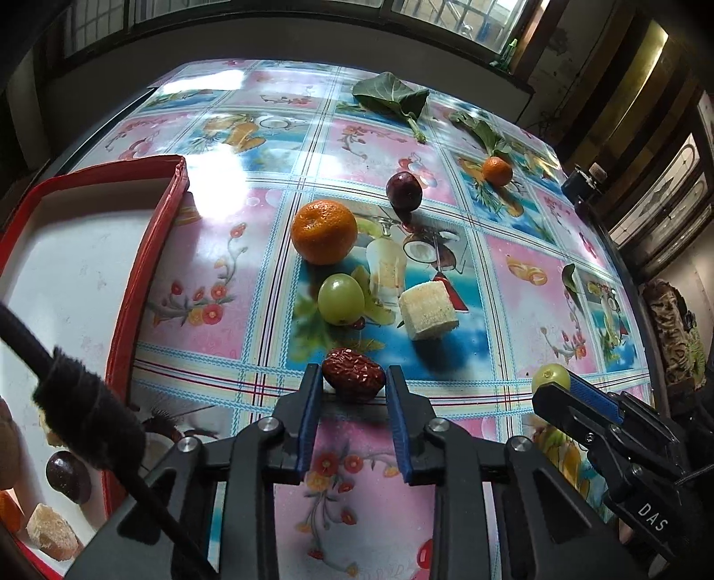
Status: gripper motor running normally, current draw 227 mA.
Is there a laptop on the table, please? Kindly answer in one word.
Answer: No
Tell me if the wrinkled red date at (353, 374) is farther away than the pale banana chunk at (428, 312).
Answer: No
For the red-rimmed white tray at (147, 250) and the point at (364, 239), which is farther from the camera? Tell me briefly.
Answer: Probably the point at (364, 239).
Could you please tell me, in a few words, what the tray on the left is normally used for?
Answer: Holding or carrying items
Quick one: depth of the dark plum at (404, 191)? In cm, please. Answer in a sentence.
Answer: The camera is 18.4 centimetres from the dark plum at (404, 191).
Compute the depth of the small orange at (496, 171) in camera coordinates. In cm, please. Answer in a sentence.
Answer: I'd estimate 25.2 centimetres.
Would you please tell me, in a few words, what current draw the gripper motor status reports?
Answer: 227 mA
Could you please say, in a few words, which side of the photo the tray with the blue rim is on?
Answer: Left side, but its rim is red
